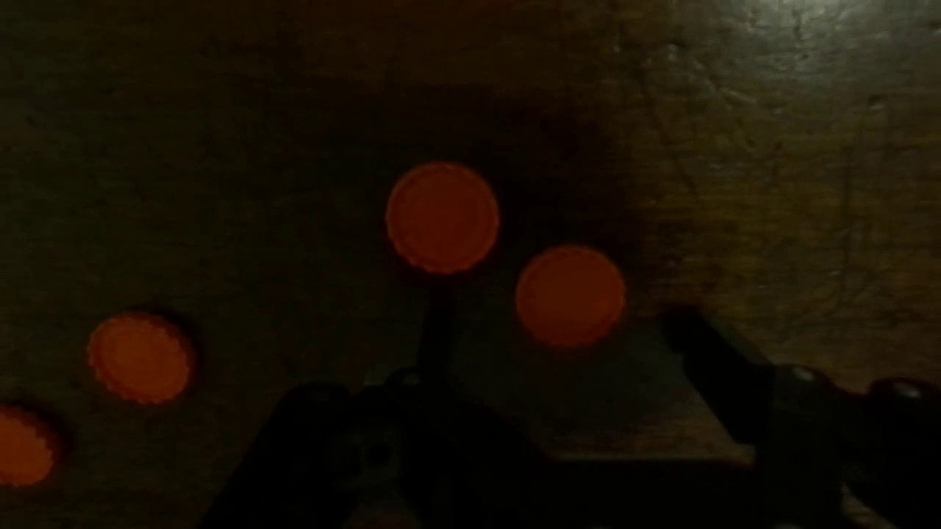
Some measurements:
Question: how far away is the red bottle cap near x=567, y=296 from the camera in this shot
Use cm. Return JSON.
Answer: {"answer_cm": 15.6}

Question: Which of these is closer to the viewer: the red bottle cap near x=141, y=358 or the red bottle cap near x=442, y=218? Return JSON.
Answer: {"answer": "red bottle cap near x=442, y=218"}

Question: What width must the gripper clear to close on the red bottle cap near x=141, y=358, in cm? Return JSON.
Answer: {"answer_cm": 3.2}

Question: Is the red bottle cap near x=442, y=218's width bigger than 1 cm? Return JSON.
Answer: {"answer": true}

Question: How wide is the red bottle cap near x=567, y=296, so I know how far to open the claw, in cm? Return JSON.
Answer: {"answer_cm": 3.1}

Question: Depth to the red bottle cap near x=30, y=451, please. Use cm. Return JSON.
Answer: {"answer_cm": 18.9}

